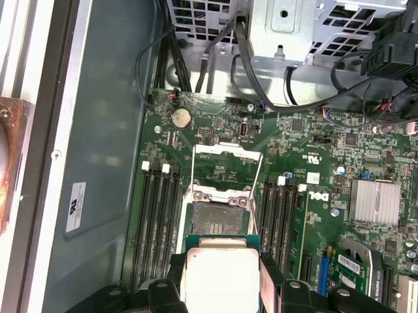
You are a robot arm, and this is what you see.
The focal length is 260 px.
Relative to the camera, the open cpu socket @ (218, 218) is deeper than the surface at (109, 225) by 4.3 cm.
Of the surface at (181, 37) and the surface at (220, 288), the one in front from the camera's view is the surface at (220, 288).
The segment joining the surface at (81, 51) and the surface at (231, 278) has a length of 14.3 cm.
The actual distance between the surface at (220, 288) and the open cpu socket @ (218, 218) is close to 11.9 cm.
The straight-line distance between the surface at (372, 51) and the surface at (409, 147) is 11.5 cm.
